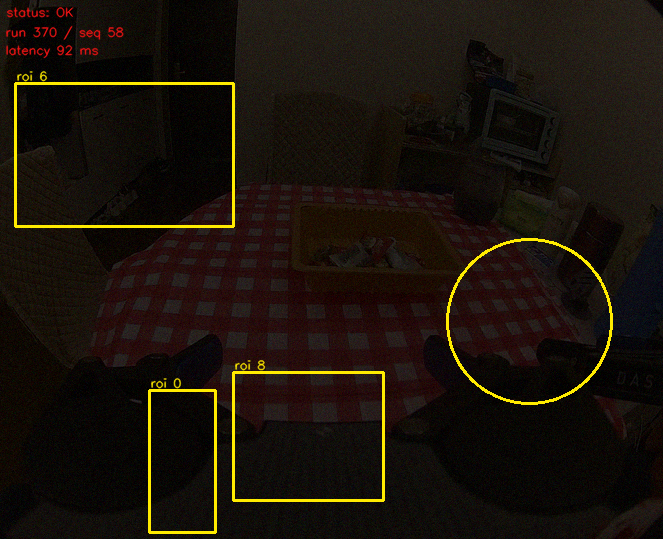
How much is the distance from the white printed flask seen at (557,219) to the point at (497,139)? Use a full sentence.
The 3D distance between the white printed flask seen at (557,219) and the point at (497,139) comes to 818 millimeters.

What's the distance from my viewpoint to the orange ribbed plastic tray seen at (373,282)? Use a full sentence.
The z-distance from the camera to the orange ribbed plastic tray seen at (373,282) is 462 millimeters.

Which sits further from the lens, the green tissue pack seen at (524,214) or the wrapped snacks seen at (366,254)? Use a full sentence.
Between the wrapped snacks seen at (366,254) and the green tissue pack seen at (524,214), the more distant from the lens is the green tissue pack.

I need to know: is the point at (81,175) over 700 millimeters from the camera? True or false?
True

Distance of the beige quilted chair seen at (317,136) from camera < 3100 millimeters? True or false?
True

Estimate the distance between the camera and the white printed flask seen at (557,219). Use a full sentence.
The z-distance from the camera to the white printed flask seen at (557,219) is 569 millimeters.

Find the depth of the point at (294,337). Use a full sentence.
The distance between the camera and the point at (294,337) comes out to 407 millimeters.

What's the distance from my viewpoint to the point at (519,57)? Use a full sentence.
The camera sees the point at (519,57) at a depth of 1105 millimeters.

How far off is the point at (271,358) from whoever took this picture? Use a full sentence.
From the viewpoint of this photo, the point at (271,358) is 376 millimeters away.

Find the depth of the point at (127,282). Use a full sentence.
The distance between the lens and the point at (127,282) is 458 millimeters.

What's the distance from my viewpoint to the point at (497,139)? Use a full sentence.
The range from the camera to the point at (497,139) is 1190 millimeters.

